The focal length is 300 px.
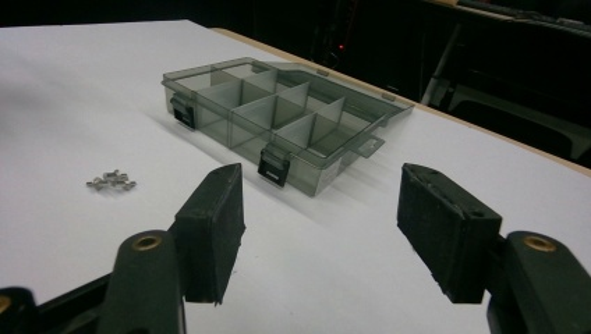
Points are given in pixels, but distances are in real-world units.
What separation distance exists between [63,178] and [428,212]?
25.0 cm

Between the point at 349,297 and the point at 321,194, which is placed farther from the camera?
the point at 321,194

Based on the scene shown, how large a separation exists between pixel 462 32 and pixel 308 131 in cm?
147.6

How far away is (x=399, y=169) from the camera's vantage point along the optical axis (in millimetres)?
313

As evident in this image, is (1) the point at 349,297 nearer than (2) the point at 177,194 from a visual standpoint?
Yes

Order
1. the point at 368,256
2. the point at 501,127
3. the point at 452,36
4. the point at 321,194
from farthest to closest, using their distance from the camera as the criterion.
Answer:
the point at 452,36, the point at 501,127, the point at 321,194, the point at 368,256

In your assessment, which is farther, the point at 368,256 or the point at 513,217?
the point at 513,217

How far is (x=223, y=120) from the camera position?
27.3 centimetres

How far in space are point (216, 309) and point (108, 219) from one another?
99mm

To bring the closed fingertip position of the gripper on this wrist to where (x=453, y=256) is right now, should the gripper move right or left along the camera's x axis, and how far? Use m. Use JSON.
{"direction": "right", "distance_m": 0.029}

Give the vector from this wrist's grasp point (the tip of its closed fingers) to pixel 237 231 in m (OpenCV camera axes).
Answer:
(-0.026, 0.011, -0.021)

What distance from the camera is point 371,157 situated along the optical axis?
12.66 inches

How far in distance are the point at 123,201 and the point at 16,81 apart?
9.31 inches

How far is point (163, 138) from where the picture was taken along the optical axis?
0.285m

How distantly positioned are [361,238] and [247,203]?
9.0 centimetres

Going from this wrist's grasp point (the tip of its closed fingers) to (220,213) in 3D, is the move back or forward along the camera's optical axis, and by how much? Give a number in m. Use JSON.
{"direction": "back", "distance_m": 0.037}

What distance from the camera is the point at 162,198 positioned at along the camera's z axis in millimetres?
223

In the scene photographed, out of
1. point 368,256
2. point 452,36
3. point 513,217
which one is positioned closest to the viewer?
point 368,256

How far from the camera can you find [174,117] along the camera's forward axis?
0.999ft

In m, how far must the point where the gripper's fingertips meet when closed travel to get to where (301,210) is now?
0.129

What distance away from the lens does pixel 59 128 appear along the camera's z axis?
269 millimetres

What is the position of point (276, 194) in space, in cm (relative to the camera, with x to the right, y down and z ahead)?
(-1.4, 2.2, 24.9)

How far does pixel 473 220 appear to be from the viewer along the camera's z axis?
0.222ft

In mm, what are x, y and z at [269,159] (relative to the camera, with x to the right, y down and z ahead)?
(-20, -7, 246)

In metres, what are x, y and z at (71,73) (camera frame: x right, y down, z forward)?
(-0.267, -0.114, 0.360)

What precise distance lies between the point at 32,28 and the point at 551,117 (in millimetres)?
1628

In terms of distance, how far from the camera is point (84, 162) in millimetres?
240
